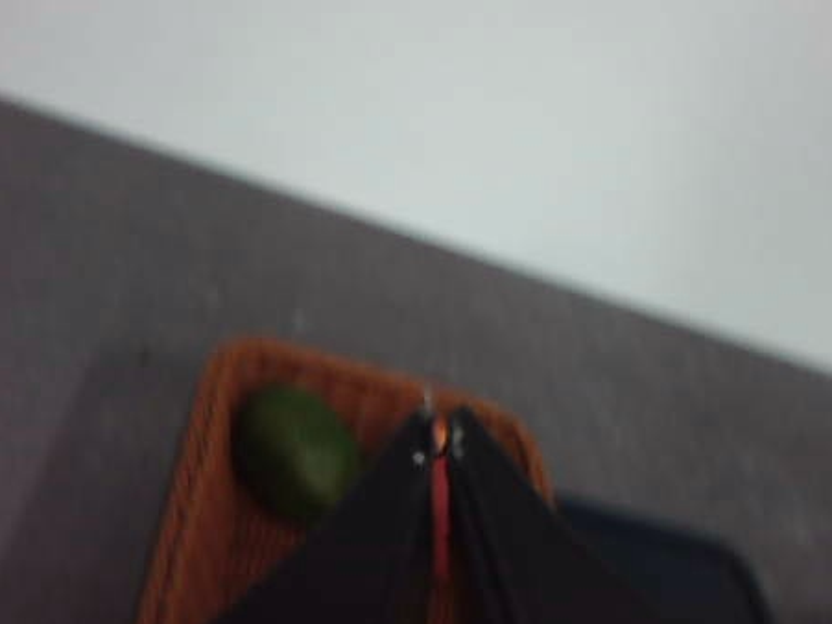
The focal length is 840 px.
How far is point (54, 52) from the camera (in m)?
0.689
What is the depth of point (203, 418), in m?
0.403
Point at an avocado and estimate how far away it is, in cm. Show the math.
Location: (296, 451)
Opposite edges: (250, 491), (331, 410)
Apparent size = sqrt((331 - 250)^2 + (491 - 410)^2) = 115 px
Actual size ≈ 5.6 cm
Distance = focal length * actual size / apparent size = 840 * 5.6 / 115 = 40.9 cm
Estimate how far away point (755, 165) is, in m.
0.803
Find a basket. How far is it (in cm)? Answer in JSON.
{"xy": [216, 547], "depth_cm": 38.8}
